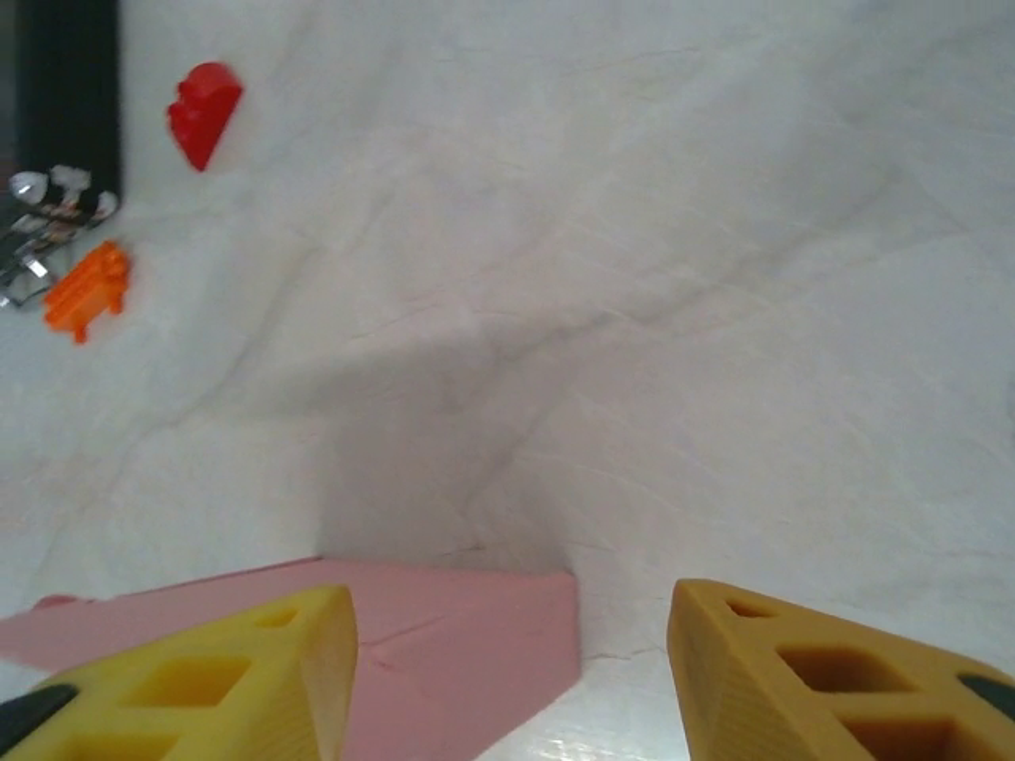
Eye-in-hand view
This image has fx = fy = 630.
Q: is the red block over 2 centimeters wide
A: Yes
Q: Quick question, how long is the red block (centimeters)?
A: About 6.0 centimeters, I think.
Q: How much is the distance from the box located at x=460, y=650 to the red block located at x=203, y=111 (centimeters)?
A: About 36.3 centimeters apart.
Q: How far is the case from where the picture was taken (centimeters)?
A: 45.1 centimeters, roughly.
